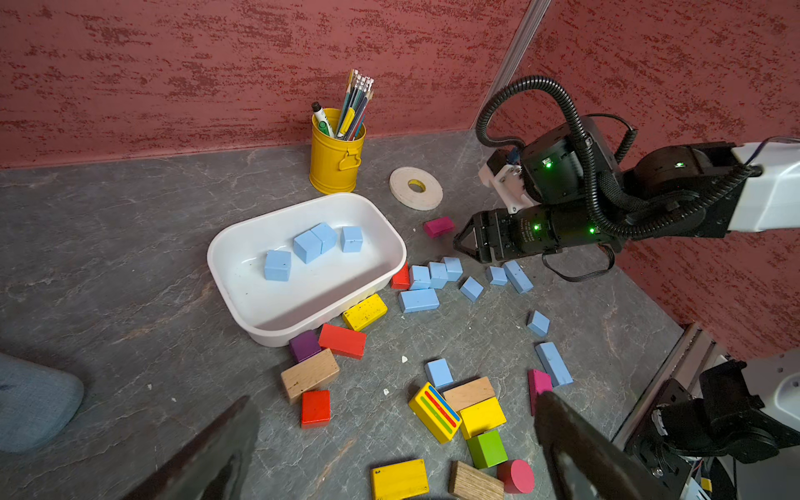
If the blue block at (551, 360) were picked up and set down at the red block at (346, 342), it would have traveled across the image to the left.
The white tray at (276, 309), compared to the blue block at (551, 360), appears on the left side in the image.
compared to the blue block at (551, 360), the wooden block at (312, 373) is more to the left in this shot.
